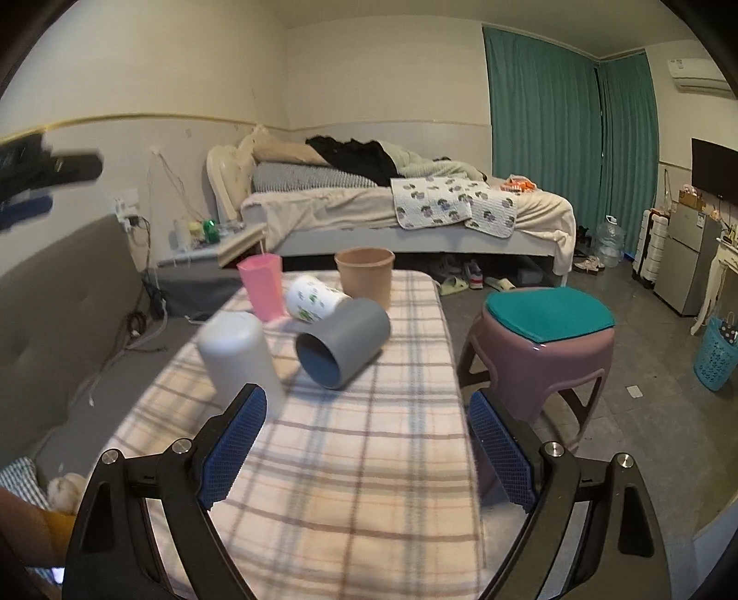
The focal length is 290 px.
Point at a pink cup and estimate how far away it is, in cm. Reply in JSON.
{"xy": [259, 272], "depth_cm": 39.8}
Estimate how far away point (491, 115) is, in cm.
227.0
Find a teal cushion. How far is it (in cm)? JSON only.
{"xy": [544, 315], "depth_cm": 48.5}
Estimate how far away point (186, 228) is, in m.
1.12
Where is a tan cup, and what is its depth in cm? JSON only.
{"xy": [365, 269], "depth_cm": 39.7}
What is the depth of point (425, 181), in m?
1.47
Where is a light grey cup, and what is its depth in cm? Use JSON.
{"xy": [342, 342], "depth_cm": 28.2}
